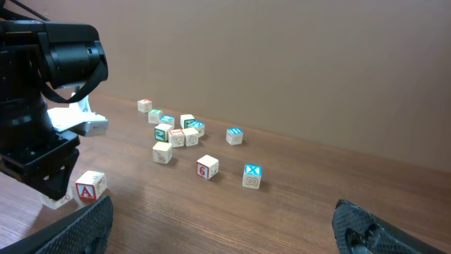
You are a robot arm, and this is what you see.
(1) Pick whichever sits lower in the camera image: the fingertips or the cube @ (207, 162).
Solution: The fingertips.
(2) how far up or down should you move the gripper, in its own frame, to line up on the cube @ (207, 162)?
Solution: 6.3 inches down.
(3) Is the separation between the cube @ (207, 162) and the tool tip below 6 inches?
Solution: No.
